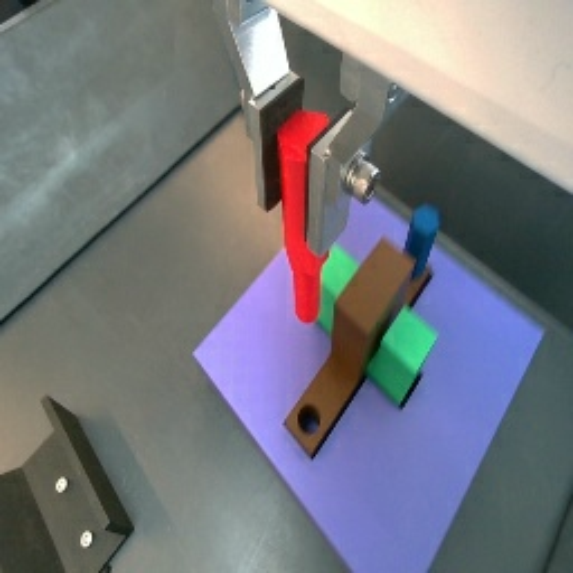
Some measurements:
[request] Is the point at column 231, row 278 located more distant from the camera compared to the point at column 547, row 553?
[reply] Yes
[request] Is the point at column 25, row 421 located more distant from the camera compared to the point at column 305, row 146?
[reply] Yes
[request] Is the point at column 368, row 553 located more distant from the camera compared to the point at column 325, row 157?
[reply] Yes
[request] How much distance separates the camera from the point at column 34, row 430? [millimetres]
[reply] ~367 mm
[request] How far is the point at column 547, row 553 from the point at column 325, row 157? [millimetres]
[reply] ~340 mm
